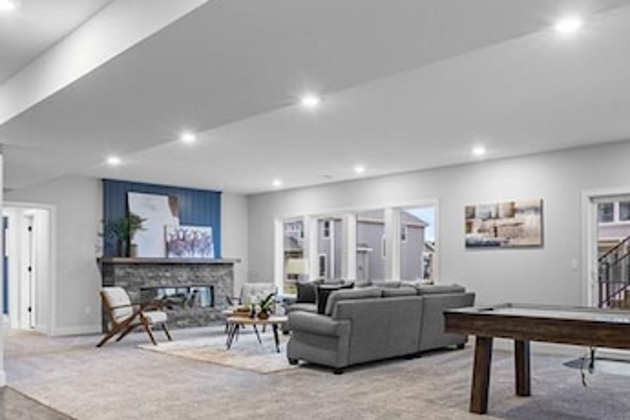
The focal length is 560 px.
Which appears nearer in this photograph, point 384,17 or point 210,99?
point 384,17

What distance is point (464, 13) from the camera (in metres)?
2.55

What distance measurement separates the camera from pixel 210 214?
11.5 m

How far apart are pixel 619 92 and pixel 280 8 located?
3.28 m

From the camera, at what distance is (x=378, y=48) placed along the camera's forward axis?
3.05 m

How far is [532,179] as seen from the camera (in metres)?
7.17

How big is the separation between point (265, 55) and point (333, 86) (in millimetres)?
615

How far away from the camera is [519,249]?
720 cm

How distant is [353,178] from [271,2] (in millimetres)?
7114

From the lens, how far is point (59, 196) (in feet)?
32.4

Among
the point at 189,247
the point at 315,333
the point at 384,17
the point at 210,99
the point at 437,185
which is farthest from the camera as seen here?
the point at 189,247

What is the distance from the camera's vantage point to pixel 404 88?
4751mm

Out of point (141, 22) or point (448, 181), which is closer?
point (141, 22)

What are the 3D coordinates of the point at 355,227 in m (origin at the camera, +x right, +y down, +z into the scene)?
(0.74, 0.32, 9.81)

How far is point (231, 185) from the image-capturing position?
10800 mm

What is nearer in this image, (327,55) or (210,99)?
(327,55)

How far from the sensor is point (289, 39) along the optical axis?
118 inches

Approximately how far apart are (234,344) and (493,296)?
358 centimetres

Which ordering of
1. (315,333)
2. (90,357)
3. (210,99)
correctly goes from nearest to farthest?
1. (210,99)
2. (315,333)
3. (90,357)

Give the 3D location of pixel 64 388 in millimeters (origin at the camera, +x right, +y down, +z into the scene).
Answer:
(-2174, 1597, 5254)

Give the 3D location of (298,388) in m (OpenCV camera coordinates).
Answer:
(-0.13, 1.57, 4.88)

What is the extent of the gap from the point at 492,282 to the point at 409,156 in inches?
81.6

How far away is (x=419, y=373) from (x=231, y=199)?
23.7 ft
